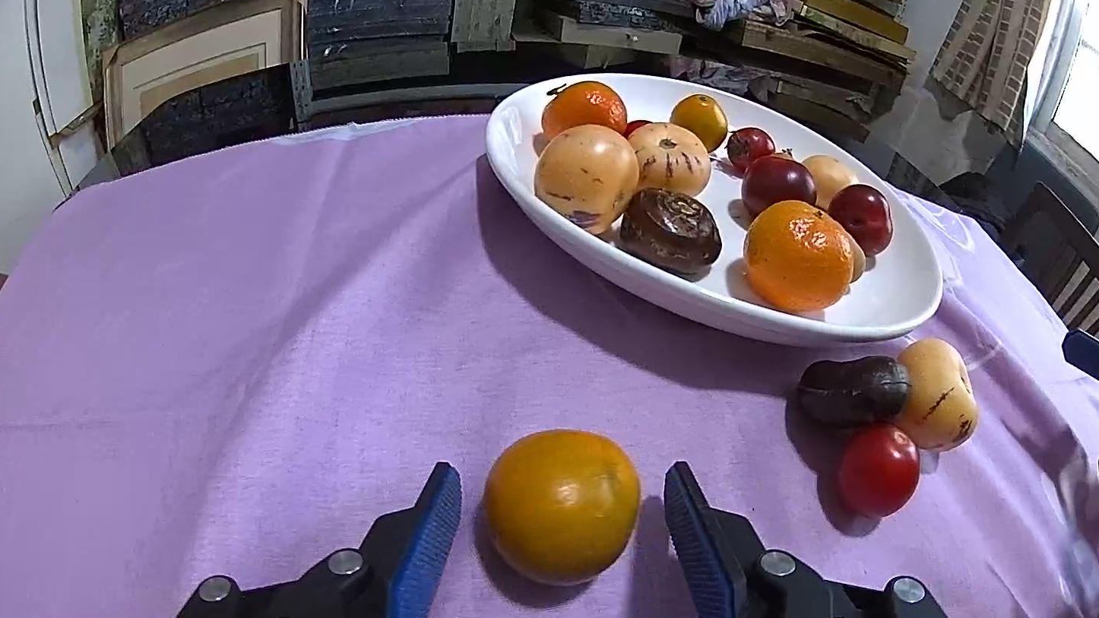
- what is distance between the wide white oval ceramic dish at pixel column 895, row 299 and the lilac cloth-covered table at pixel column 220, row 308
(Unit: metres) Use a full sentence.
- The real-world distance between the wide white oval ceramic dish at pixel column 895, row 299 and the lilac cloth-covered table at pixel column 220, row 308 is approximately 0.317 metres.
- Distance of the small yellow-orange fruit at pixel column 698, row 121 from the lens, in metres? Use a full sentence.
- Seen from the camera, the small yellow-orange fruit at pixel column 698, row 121 lies at a depth of 0.254 metres.
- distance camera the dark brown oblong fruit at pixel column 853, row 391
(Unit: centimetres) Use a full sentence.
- The estimated depth of the dark brown oblong fruit at pixel column 853, row 391 from the camera is 12.9 centimetres.
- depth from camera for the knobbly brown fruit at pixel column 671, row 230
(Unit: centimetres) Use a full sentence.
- Looking through the camera, the knobbly brown fruit at pixel column 671, row 230 is about 17.5 centimetres away.
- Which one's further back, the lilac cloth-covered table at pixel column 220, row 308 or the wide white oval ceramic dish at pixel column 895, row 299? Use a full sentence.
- Of the lilac cloth-covered table at pixel column 220, row 308 and the wide white oval ceramic dish at pixel column 895, row 299, the more remote from the camera is the wide white oval ceramic dish.
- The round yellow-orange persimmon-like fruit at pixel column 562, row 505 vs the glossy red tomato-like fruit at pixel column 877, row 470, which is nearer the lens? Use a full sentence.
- In the comparison between the round yellow-orange persimmon-like fruit at pixel column 562, row 505 and the glossy red tomato-like fruit at pixel column 877, row 470, the closer to the camera is the round yellow-orange persimmon-like fruit.
